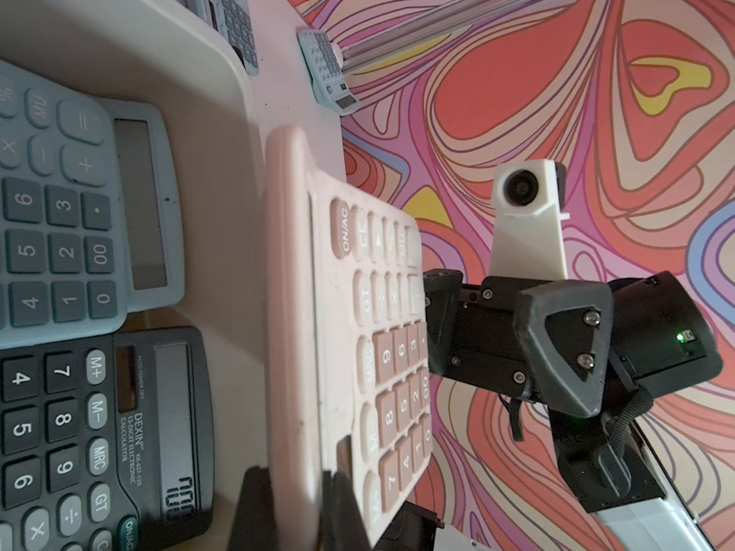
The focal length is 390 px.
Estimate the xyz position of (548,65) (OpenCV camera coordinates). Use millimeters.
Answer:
(309, -343, 717)

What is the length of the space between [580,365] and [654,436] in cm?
56.6

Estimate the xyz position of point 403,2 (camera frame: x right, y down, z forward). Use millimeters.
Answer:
(62, -475, 731)

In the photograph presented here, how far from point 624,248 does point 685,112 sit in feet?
0.680

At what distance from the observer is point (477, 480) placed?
730 millimetres

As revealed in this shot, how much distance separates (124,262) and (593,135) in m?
0.729

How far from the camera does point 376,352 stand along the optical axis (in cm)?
13.3

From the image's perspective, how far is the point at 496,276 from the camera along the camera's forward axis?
277 mm

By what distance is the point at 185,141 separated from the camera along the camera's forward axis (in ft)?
0.771

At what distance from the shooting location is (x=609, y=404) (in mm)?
304

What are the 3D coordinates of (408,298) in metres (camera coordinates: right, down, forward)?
(0.017, 0.009, 0.171)

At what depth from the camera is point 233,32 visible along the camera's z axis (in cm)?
43.3

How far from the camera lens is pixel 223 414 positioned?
0.792 ft

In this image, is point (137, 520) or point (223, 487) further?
point (223, 487)

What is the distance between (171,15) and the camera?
17.6 centimetres

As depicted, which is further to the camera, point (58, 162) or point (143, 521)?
point (143, 521)

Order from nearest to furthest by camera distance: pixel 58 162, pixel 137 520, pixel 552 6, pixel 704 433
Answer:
pixel 58 162
pixel 137 520
pixel 704 433
pixel 552 6

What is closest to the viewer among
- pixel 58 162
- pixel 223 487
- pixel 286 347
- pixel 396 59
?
pixel 286 347

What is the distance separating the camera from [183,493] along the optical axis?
224 millimetres

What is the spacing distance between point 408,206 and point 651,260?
0.397 m

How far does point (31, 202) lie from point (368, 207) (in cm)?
15.1

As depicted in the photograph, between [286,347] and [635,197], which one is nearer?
[286,347]

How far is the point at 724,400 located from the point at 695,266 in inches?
7.18
